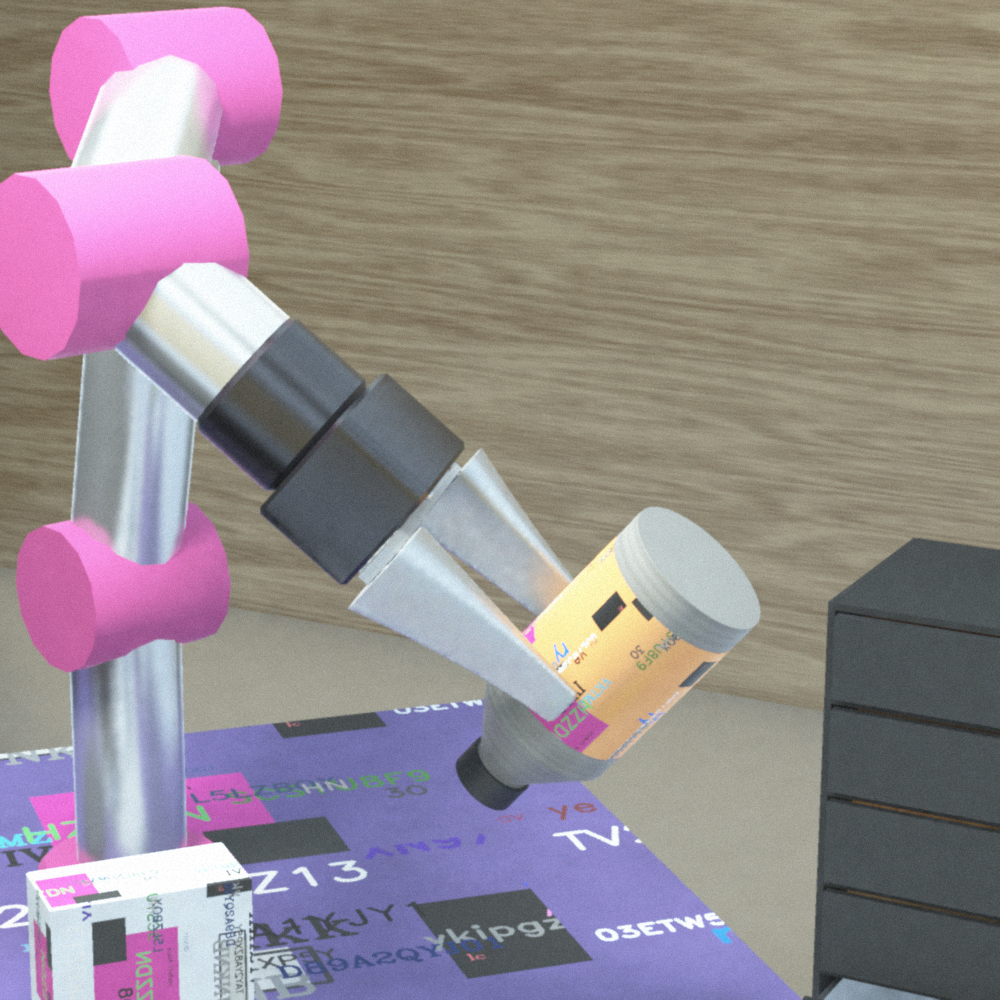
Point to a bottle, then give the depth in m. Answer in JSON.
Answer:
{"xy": [615, 656], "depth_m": 1.075}

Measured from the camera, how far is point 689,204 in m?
4.155

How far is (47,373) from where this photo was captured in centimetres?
481.4

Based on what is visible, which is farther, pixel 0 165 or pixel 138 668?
pixel 0 165

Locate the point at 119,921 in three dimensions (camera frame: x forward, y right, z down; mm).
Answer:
(1031, -146, 161)

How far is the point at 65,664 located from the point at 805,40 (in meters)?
2.837

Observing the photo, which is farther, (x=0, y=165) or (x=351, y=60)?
(x=0, y=165)

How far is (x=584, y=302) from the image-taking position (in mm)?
4280

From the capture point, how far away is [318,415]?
107.9 centimetres

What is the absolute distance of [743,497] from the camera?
4.231m

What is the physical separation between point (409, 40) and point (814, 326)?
810 mm

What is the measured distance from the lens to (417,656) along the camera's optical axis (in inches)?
177.14

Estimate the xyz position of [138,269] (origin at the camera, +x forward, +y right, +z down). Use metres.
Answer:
(1.067, -0.143, -0.091)

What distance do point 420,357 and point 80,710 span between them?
121.55 inches

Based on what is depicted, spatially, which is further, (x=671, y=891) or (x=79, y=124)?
(x=671, y=891)

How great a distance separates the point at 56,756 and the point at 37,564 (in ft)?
1.063

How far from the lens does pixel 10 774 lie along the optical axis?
1628 millimetres

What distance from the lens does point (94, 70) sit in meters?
1.243
